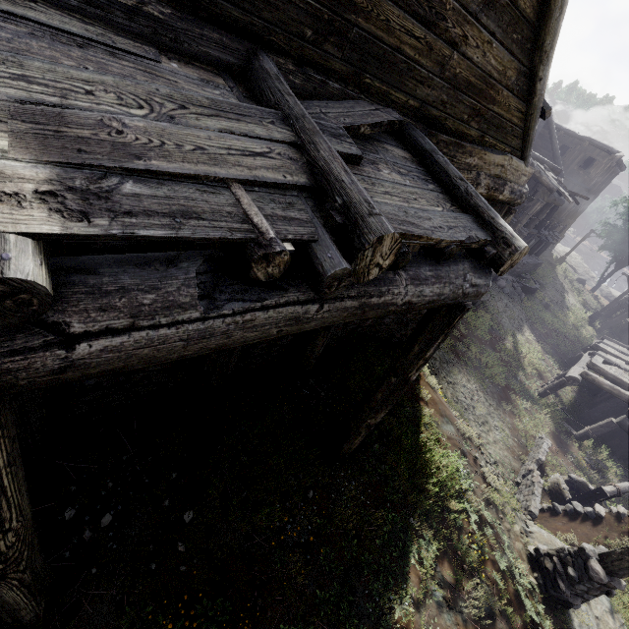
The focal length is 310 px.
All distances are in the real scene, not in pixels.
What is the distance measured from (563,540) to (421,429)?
5.91 metres

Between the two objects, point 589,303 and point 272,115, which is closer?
point 272,115

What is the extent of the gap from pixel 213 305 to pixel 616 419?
19422 millimetres

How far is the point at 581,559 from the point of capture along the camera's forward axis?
18.5 feet

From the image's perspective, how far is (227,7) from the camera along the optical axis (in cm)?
261

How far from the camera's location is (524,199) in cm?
742

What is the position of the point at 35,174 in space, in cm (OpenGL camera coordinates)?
(-117, 59, -132)

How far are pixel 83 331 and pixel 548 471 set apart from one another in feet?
52.1

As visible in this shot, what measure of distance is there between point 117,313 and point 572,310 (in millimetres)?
35515

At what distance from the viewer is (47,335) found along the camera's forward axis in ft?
4.25

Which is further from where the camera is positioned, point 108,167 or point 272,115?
point 272,115

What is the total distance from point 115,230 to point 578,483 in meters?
16.4

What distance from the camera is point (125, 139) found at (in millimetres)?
1632

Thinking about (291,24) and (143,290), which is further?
(291,24)

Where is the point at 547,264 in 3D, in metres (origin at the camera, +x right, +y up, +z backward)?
(24.86, 5.29, -33.50)

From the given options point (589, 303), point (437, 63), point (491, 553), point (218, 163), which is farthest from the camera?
point (589, 303)

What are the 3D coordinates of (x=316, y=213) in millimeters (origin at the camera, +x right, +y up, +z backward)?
(17, 694, -2166)

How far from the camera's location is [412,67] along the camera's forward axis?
377cm

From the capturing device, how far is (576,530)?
356 inches

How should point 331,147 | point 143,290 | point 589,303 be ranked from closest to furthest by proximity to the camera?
point 143,290 < point 331,147 < point 589,303

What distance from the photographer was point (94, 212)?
1.35 meters

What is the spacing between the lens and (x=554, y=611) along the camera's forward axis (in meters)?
5.79

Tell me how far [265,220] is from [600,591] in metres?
8.40
